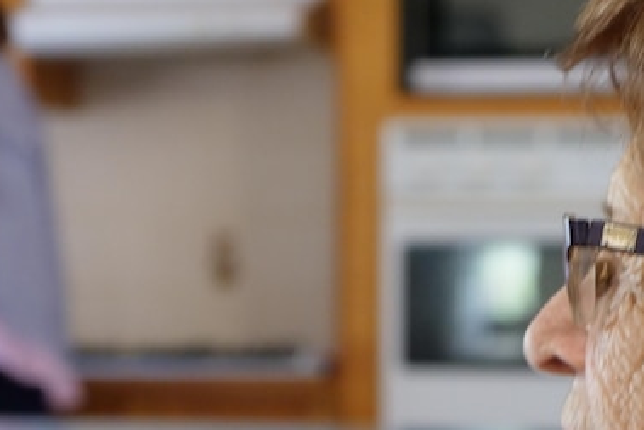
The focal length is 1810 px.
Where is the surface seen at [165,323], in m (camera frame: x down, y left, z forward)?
(0.26, 0.37, 4.27)

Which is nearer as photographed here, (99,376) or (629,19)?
(629,19)

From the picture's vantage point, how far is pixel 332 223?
4.18m

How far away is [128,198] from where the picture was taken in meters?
4.32

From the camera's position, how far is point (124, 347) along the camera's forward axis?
4.19 metres

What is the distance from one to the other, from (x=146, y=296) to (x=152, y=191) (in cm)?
25

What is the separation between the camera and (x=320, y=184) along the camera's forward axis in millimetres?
4204

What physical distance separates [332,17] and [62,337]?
1038mm

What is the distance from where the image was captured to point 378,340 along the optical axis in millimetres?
3545

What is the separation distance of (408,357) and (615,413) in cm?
268

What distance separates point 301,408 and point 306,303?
2.09 feet

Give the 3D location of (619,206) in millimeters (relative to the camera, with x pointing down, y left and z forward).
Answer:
(-4, -143, 871)

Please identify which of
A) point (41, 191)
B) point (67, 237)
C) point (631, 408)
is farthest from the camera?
point (67, 237)

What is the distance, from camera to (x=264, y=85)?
4.23 meters

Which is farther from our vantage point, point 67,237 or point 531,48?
point 67,237

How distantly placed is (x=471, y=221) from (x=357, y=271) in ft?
0.80

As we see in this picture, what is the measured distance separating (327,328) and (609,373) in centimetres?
334

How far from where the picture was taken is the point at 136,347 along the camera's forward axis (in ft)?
13.7

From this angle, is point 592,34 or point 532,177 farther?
point 532,177

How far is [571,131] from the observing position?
345cm

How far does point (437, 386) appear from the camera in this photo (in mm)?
3511

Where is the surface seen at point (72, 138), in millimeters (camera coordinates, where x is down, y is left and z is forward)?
(-181, 593, 4336)

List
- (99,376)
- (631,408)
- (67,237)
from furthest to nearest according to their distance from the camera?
(67,237) > (99,376) > (631,408)
